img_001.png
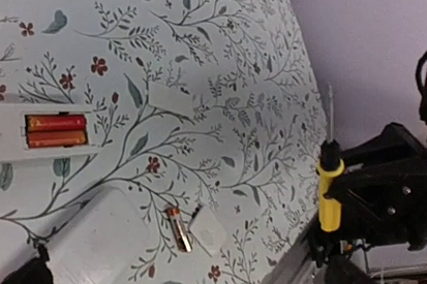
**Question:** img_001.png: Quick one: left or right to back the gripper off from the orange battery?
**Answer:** right

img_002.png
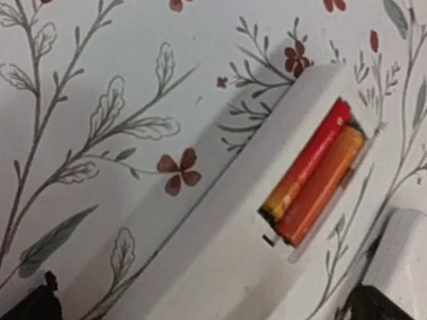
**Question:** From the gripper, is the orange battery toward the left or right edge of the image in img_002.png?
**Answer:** right

